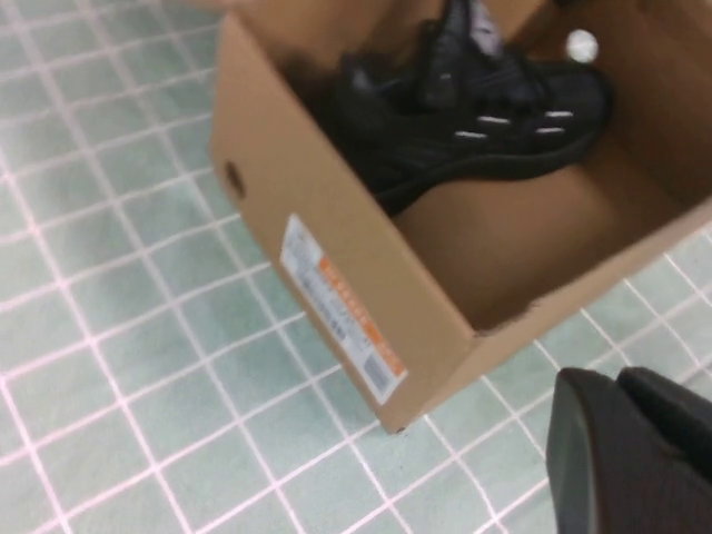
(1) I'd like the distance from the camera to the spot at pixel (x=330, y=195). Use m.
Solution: approx. 0.310 m
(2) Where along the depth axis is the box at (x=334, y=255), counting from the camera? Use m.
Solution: approx. 0.330 m
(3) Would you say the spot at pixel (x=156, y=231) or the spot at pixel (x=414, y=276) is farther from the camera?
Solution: the spot at pixel (x=156, y=231)
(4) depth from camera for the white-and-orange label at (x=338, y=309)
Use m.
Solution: approx. 0.355 m
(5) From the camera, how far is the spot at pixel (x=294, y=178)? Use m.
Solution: approx. 0.334 m
